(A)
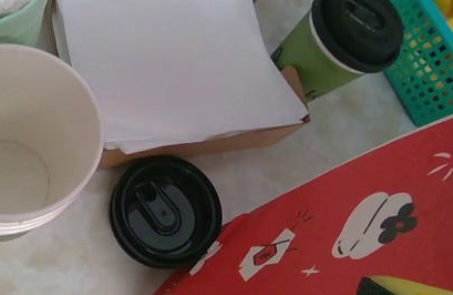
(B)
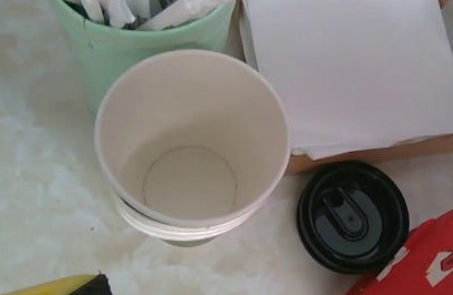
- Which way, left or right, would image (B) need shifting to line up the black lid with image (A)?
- Left
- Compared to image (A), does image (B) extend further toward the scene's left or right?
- Left
